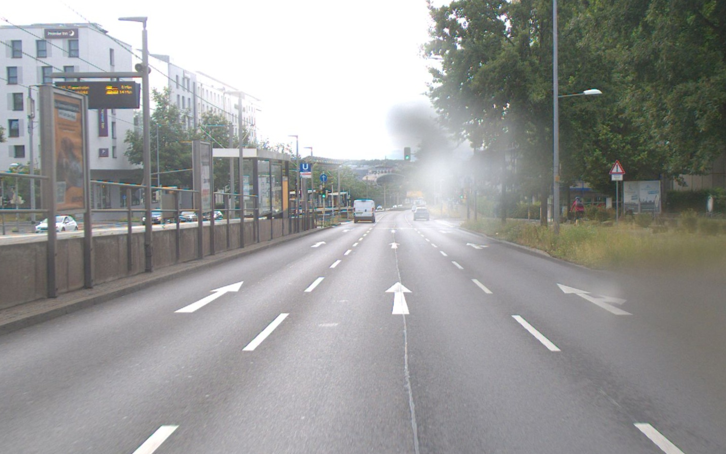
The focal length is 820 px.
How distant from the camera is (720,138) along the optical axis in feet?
46.9

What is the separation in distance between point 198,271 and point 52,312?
8.14 metres

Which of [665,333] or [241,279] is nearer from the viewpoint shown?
[665,333]

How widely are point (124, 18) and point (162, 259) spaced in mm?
5009

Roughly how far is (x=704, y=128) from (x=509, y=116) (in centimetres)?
1795

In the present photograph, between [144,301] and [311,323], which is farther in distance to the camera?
[144,301]

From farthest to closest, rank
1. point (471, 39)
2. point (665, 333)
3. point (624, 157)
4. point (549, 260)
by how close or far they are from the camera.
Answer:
point (624, 157), point (471, 39), point (549, 260), point (665, 333)

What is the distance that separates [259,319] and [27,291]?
336 centimetres

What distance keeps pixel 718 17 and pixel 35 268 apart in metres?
13.3

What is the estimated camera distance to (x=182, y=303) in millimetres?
13183

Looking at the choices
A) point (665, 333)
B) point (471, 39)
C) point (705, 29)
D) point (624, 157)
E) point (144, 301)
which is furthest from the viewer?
point (624, 157)

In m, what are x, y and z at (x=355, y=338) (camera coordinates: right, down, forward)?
(-0.09, 1.22, 9.51)

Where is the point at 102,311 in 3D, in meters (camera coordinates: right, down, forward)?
(-3.74, 1.15, 12.17)

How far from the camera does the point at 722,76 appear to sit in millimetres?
13662

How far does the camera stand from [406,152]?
66389 millimetres

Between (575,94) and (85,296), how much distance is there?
25059 millimetres

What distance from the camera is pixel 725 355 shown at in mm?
8466

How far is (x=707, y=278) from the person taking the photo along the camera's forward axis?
1437cm

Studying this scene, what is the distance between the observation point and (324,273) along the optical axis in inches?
737

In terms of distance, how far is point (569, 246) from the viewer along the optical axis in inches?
986

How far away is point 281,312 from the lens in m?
12.0

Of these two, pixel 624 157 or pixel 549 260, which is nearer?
pixel 549 260

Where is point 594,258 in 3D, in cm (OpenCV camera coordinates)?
(627, 81, 2204)
